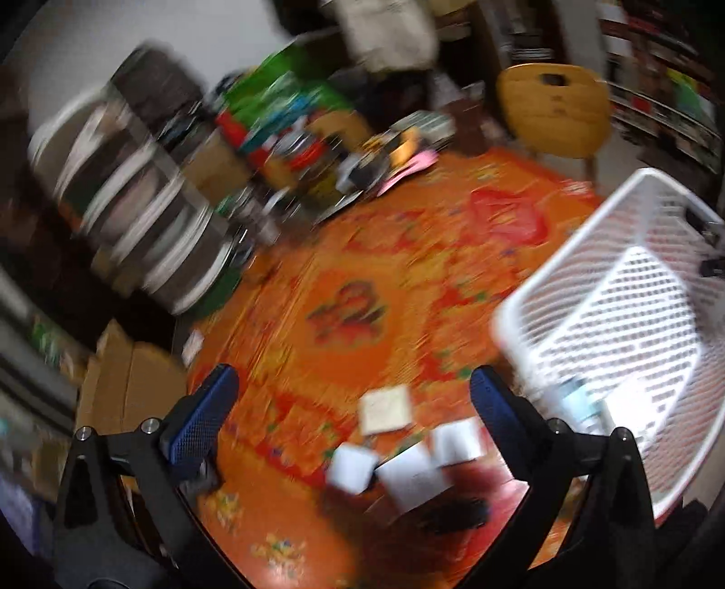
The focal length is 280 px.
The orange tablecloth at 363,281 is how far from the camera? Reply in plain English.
The orange tablecloth at 363,281 sits about 44.2 cm away.

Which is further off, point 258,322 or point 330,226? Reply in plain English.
Point 330,226, I'd say.

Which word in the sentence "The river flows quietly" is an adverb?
The adverb in that sentence is "quietly".

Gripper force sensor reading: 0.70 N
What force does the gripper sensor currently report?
The gripper sensor reports a force of 0.70 N.

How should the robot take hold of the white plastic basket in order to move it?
It should grip the basket firmly by its rim and keep it level so that the contents do not spill.

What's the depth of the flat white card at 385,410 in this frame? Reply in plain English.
The camera is 27.1 cm from the flat white card at 385,410.

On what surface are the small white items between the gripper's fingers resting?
A table with a patterned orange covering.

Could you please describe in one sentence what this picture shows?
A two-fingered gripper is positioned above a cluttered table with a patterned orange covering, on which there are several small white items, a white plastic basket and a pile of assorted household objects.

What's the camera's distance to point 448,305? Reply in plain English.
Looks like 34.6 cm.

